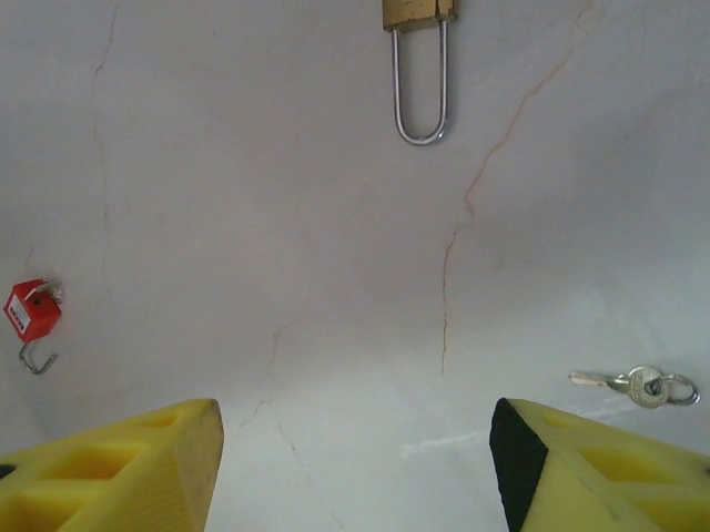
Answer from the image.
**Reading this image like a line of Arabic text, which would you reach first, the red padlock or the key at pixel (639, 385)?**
The key.

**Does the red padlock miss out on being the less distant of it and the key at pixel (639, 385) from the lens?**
Yes.

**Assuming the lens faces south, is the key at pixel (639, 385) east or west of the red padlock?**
West.

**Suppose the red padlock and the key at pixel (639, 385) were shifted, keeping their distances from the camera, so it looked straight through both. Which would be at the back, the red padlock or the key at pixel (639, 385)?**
The red padlock.

